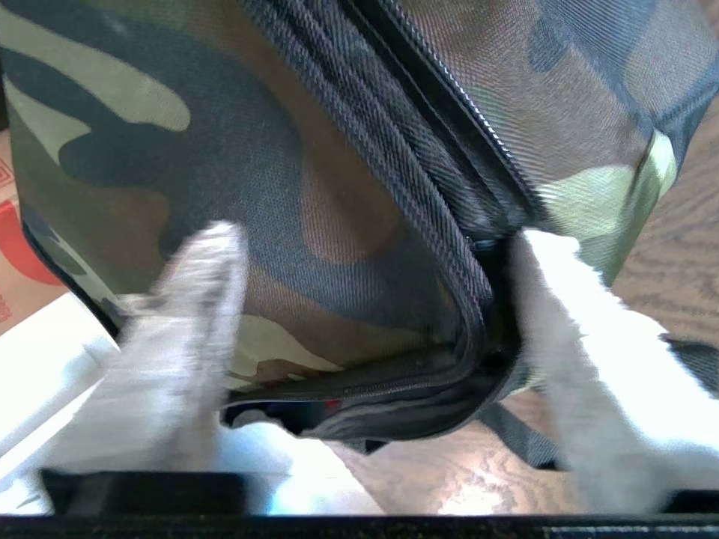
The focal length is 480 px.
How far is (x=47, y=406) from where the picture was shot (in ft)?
2.594

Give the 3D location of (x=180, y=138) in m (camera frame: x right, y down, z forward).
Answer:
(-0.052, -0.037, 0.136)

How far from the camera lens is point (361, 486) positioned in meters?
0.757

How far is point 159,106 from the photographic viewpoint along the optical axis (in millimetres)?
132

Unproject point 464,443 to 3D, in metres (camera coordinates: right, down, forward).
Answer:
(0.104, 0.175, 0.488)

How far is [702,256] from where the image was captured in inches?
9.54

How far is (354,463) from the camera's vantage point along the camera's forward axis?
71.7 centimetres

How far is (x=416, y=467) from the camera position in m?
0.595

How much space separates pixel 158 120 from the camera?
13.6 cm

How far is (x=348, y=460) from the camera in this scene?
728 millimetres

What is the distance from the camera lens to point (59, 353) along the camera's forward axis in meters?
0.841
